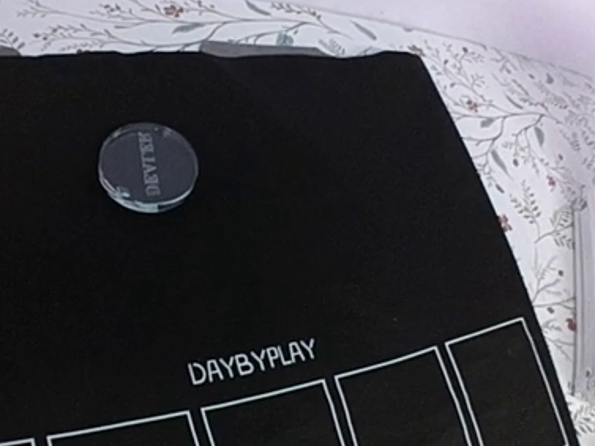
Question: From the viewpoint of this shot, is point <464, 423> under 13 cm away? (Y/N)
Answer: N.

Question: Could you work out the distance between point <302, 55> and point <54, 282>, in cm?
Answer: Around 26.3 cm.

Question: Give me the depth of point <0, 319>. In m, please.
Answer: Approximately 0.233 m.

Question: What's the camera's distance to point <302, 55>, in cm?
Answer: Close to 41.6 cm.

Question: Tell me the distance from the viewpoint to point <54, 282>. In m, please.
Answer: Approximately 0.254 m.

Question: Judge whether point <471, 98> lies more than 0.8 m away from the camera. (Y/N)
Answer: N.

